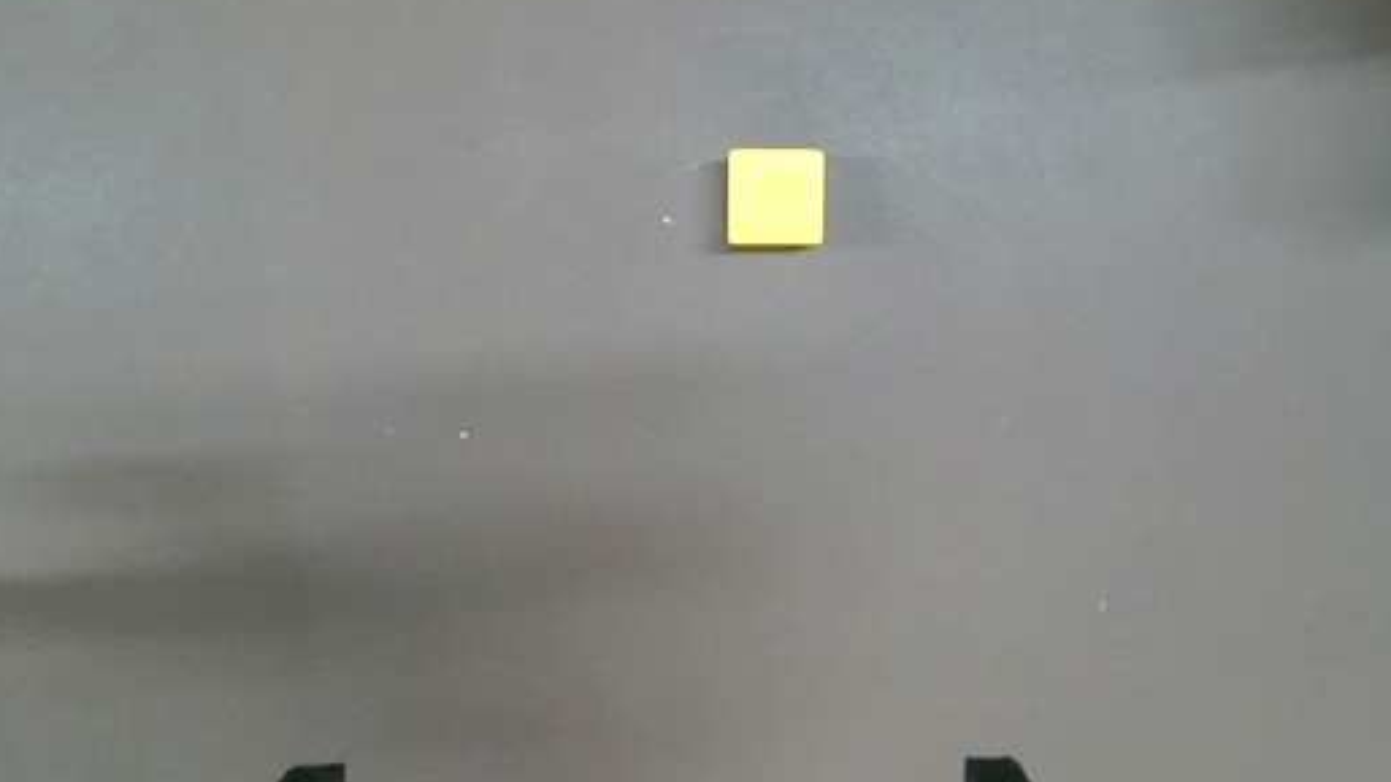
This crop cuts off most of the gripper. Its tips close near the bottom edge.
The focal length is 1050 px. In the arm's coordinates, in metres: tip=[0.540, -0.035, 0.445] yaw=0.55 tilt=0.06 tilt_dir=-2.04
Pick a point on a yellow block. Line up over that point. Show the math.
Yellow block: pixel (769, 179)
Where the gripper would land: (737, 389)
Error right in the picture ≈ 0.020 m
Error up in the picture ≈ 0.115 m
Picture right, in the arm's axes = (cos(yaw), sin(yaw)) = (cos(0.55), sin(0.55)) = (0.853, 0.523)
Picture up, in the arm's axes = (-sin(yaw), cos(yaw)) = (-0.523, 0.853)
Move = error right * picture right + error up * picture up = 0.020 * (0.853, 0.523) + 0.115 * (-0.523, 0.853) = (-0.043, 0.109) m
Goal = tip + move = (0.540, -0.035) + (-0.043, 0.109) = (0.497, 0.074) m
Distance to move = sqrt((-0.043)^2 + 0.109^2) = 0.117 m
Lined up to begin with (within 0.02 m)? 0.117 >= 0.02, so no
